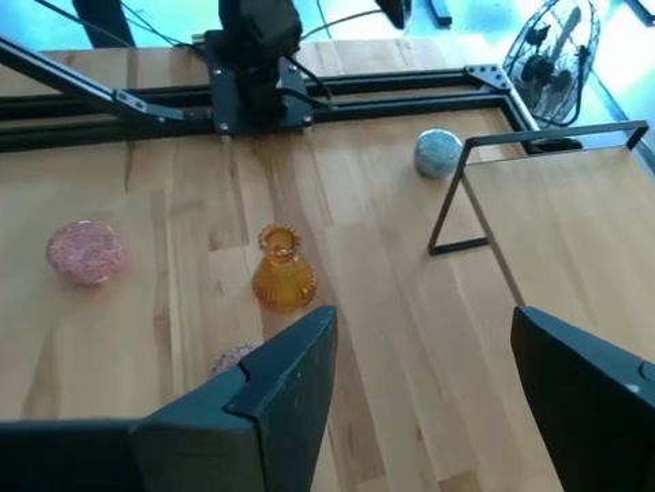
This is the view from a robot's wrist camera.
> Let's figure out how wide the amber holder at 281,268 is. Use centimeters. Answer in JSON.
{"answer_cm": 6.0}
